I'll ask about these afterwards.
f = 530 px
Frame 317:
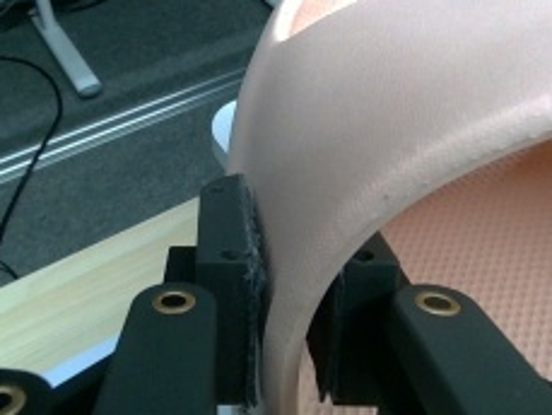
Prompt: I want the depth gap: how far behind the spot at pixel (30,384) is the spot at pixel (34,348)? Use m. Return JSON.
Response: {"result_m": 0.316}

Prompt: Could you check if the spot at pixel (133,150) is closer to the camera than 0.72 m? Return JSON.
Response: {"result": false}

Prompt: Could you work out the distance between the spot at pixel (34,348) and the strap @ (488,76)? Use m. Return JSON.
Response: {"result_m": 0.386}

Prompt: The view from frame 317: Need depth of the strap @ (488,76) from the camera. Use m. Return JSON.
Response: {"result_m": 0.073}

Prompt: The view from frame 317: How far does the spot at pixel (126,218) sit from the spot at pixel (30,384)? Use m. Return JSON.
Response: {"result_m": 1.225}

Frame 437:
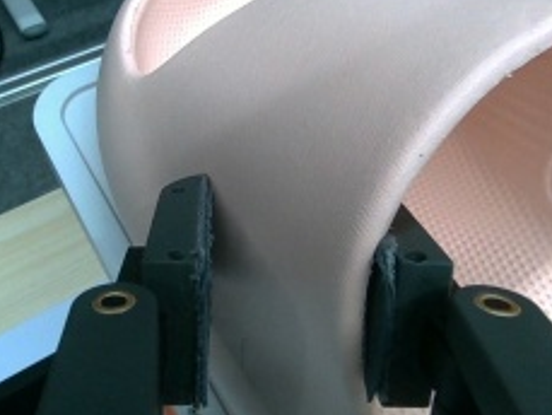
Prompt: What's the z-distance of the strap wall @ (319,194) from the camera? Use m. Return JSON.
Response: {"result_m": 0.083}

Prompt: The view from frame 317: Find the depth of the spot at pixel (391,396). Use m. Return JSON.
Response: {"result_m": 0.077}

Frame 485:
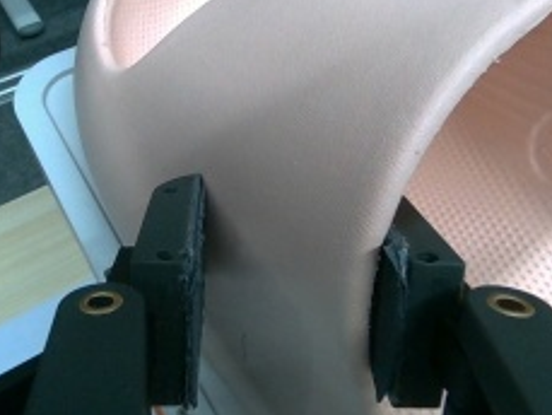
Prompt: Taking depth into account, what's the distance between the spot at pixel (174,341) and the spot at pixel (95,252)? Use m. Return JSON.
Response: {"result_m": 0.063}

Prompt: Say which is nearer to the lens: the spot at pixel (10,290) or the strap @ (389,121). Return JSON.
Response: {"result": "strap @ (389,121)"}

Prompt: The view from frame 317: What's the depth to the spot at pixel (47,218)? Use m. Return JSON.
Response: {"result_m": 1.218}

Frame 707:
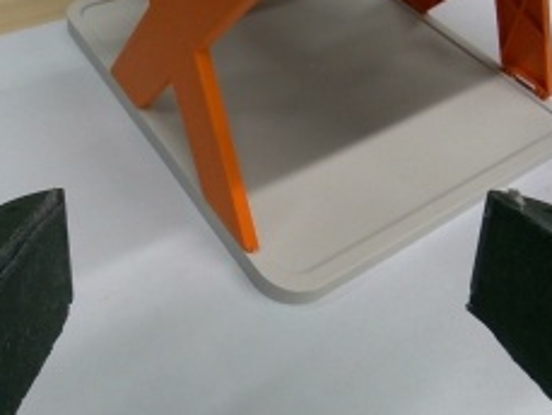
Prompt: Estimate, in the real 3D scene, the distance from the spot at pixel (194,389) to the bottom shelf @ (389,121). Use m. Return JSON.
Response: {"result_m": 0.192}

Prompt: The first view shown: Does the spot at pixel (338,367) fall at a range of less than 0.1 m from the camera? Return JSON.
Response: {"result": true}

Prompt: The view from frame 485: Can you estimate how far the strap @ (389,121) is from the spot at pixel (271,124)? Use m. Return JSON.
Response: {"result_m": 0.021}

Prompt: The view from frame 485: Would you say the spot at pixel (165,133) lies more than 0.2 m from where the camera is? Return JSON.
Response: {"result": false}

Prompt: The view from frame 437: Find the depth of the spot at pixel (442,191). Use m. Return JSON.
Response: {"result_m": 0.156}

